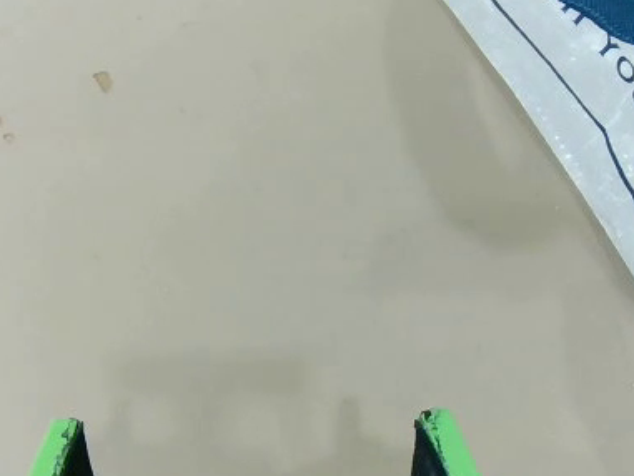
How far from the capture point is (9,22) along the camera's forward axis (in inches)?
10.52

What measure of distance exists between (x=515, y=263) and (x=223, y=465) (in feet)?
0.48

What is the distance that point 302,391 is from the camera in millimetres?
237

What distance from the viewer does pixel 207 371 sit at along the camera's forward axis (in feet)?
0.78

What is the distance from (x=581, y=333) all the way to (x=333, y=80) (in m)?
0.15

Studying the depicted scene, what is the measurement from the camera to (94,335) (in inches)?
9.41

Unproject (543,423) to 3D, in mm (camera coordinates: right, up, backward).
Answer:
(96, -76, -232)

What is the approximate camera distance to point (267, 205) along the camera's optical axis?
0.825 feet

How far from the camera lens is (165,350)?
239 millimetres

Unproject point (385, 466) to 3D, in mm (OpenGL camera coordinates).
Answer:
(29, -92, -232)

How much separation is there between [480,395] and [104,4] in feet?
0.82

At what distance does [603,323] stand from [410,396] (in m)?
0.09

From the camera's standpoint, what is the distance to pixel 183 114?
0.850 feet

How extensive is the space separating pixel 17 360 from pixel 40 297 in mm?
30

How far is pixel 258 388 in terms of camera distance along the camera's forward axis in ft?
0.78

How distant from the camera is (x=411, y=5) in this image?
27.3cm

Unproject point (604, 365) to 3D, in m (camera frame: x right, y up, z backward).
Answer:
(0.125, -0.054, -0.237)

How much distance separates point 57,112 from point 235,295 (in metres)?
0.12
